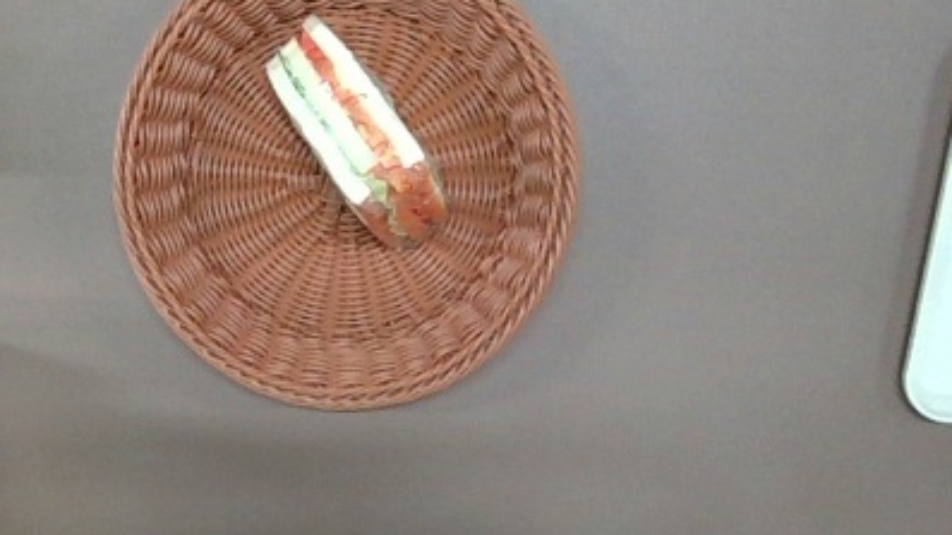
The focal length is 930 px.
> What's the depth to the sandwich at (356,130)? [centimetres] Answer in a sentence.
The sandwich at (356,130) appears at a camera distance of 52.7 cm.
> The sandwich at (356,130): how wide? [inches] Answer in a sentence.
The sandwich at (356,130) is roughly 2.1 in across.
